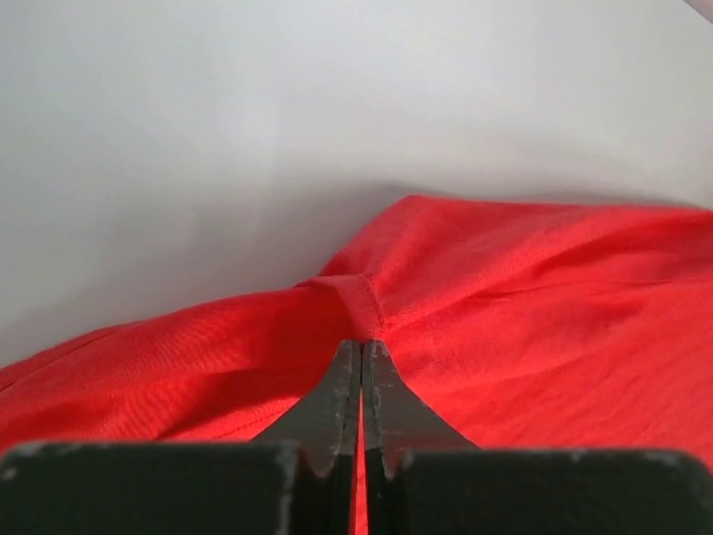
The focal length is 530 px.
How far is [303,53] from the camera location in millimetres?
204

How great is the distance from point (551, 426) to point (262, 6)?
0.263 meters

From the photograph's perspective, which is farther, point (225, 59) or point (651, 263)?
point (651, 263)

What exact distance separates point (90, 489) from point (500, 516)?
25mm

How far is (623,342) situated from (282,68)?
0.847 ft

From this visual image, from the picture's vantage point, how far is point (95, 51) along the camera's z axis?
0.167 metres

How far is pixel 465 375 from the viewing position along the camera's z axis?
0.243 m

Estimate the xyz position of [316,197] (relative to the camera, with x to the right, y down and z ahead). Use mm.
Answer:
(-16, -28, 211)

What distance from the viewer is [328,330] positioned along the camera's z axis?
0.645 ft

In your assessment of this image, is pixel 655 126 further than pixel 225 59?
Yes

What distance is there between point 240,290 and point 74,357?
59 mm

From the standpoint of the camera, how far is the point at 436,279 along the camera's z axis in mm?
217

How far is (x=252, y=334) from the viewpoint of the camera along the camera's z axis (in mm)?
190

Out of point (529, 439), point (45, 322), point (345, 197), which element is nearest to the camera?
point (45, 322)

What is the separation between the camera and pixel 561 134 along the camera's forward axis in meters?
0.286

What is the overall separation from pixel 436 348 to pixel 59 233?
151 millimetres

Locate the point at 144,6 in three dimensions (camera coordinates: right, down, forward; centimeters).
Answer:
(-6.9, -8.5, 17.4)

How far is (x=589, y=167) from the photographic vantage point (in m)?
0.301

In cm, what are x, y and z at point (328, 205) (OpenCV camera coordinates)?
(-1.2, -2.5, 21.4)

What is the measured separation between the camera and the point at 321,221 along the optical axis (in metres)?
0.213

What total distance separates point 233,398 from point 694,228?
323 mm

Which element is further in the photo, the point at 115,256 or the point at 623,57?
the point at 623,57

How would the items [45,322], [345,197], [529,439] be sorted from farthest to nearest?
[529,439]
[345,197]
[45,322]
